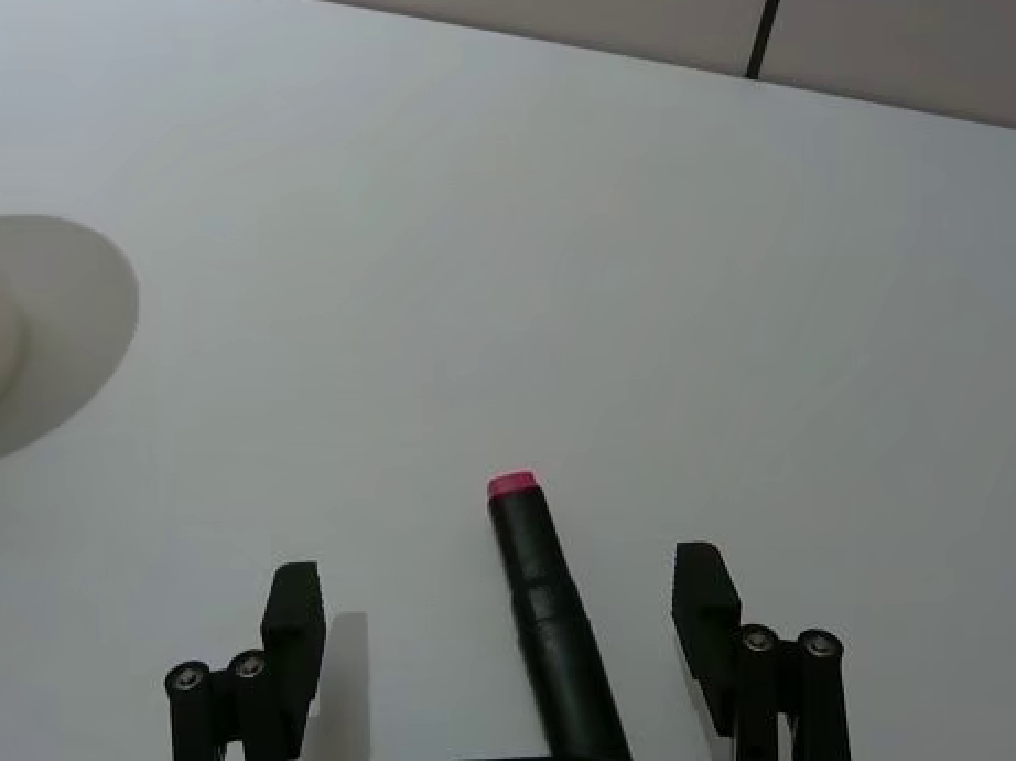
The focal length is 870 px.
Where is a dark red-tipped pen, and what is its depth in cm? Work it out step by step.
Position in the image: (567, 680)
Opposite edges: (519, 632), (582, 613)
Apparent size = √((582 − 519)² + (632 − 613)²) = 66 px
Real size ≈ 1.5 cm
Depth = focal length × real size / apparent size = 870 × 1.5 / 66 = 19.8 cm
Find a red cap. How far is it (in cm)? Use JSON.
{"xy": [514, 481], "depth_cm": 21.1}
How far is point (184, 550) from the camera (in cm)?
21.3
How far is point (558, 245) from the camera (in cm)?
27.2
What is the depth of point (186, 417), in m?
0.234
